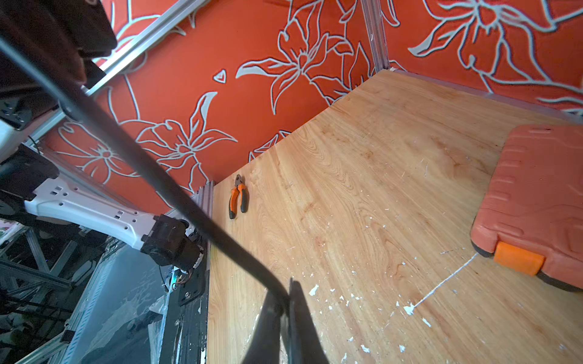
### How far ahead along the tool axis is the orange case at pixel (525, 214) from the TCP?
146 mm

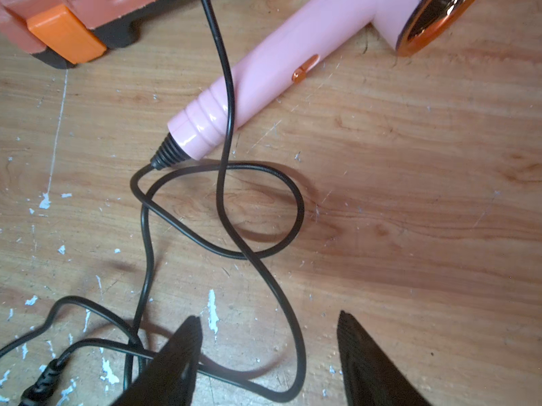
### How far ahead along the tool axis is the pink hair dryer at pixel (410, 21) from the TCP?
108 mm

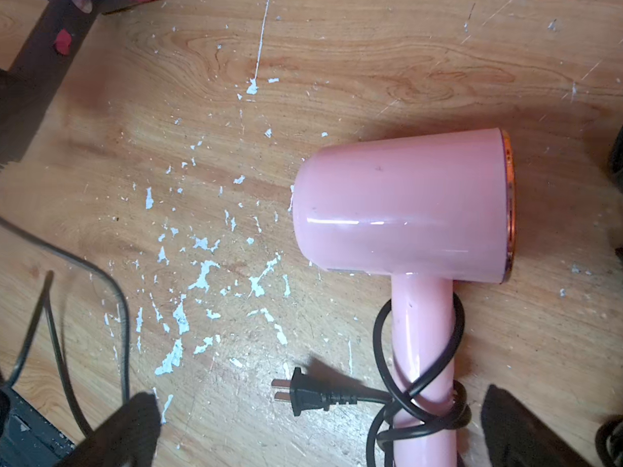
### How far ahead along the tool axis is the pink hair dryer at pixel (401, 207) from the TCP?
90 mm

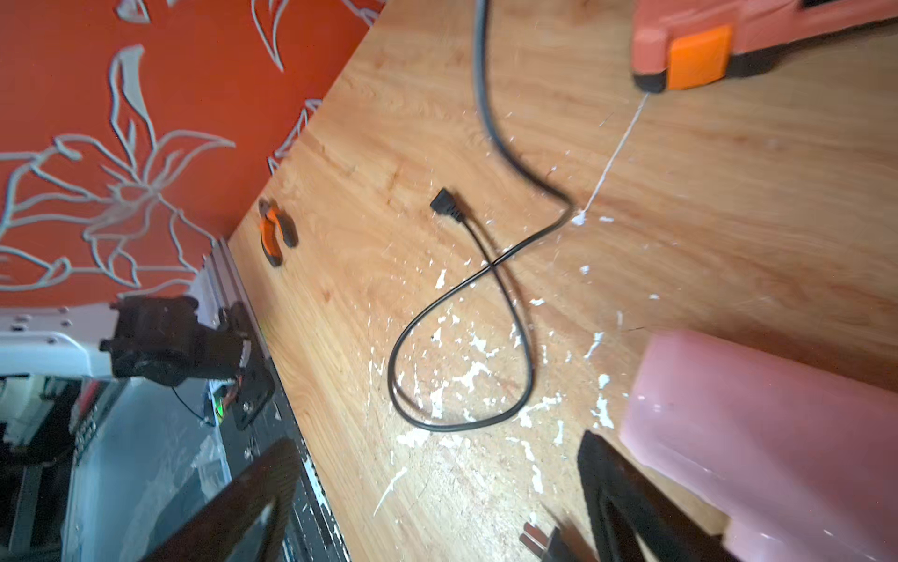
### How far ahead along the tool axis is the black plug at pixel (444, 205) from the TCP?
281 mm

